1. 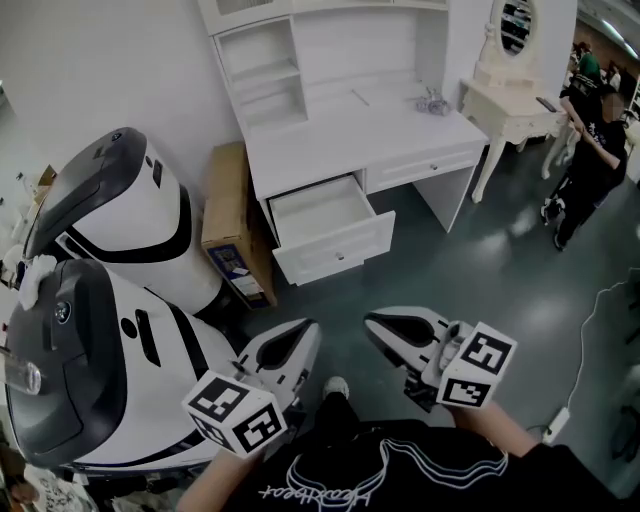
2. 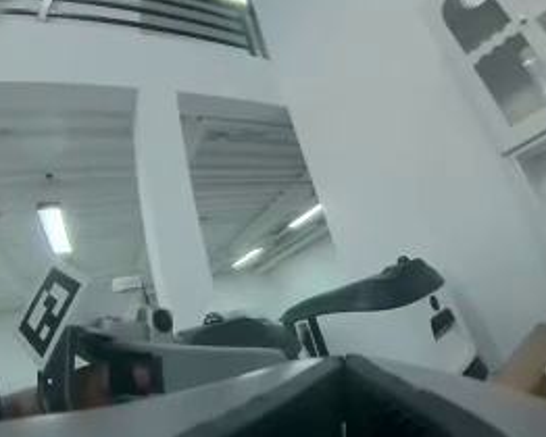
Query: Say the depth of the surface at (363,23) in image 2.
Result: 1.49 metres
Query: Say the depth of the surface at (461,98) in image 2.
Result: 1.08 metres
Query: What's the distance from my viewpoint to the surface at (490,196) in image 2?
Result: 1.02 metres
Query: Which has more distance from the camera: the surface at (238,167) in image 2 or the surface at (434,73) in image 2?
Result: the surface at (238,167) in image 2
